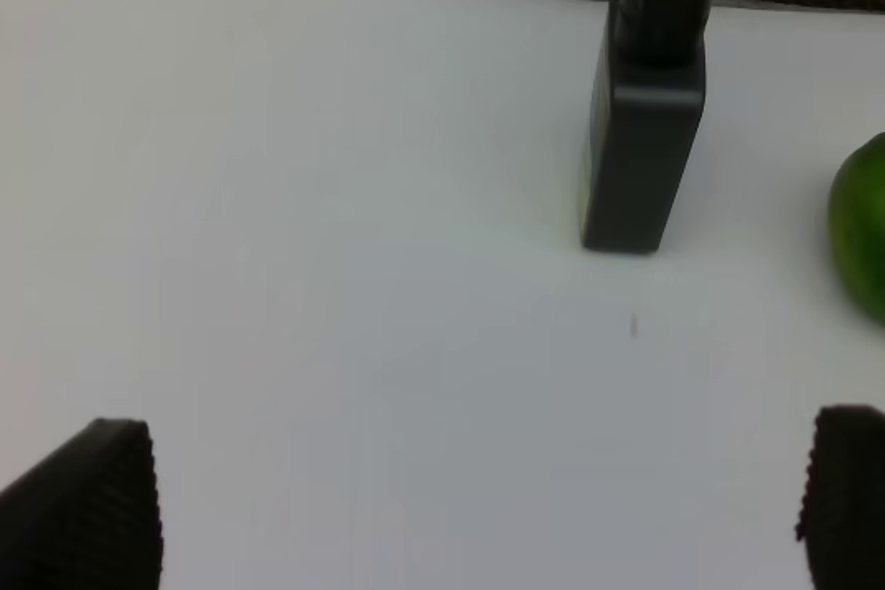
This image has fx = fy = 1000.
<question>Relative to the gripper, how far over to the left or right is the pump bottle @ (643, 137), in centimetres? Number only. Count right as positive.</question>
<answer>6.7</answer>
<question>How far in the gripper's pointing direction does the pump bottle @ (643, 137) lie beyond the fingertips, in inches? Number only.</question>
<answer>9.4</answer>
